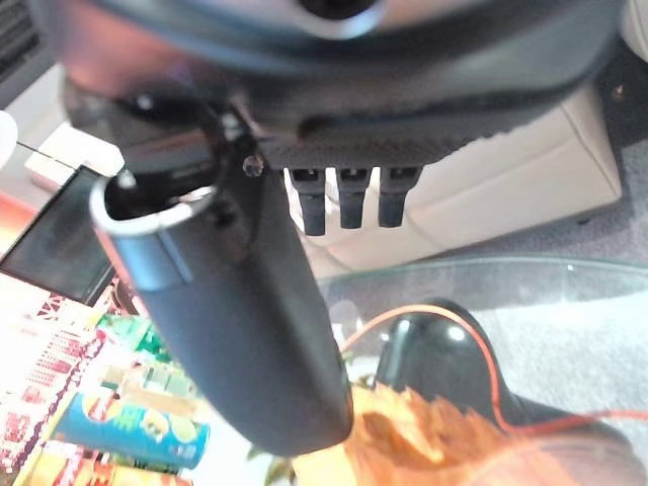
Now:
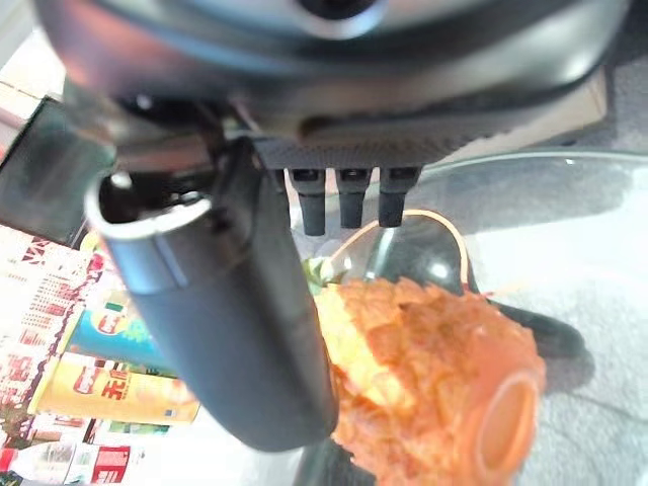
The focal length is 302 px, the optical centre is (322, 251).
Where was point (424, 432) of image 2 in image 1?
out of view
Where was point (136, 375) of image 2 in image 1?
[122, 468]
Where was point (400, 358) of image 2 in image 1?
out of view
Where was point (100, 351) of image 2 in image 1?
[87, 440]
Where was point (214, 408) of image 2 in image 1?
on the gripper
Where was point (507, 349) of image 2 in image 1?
out of view
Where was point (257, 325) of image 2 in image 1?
on the gripper
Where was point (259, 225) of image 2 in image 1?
on the gripper
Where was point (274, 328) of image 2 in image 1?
on the gripper
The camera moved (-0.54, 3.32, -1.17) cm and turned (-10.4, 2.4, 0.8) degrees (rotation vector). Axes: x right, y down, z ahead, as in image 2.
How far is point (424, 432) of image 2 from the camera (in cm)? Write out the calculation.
Match in image 1: out of view, so can't triangulate
Estimated depth ≈ 11.6 cm
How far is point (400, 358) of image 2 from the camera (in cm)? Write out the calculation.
Match in image 1: out of view, so can't triangulate
Estimated depth ≈ 12.6 cm
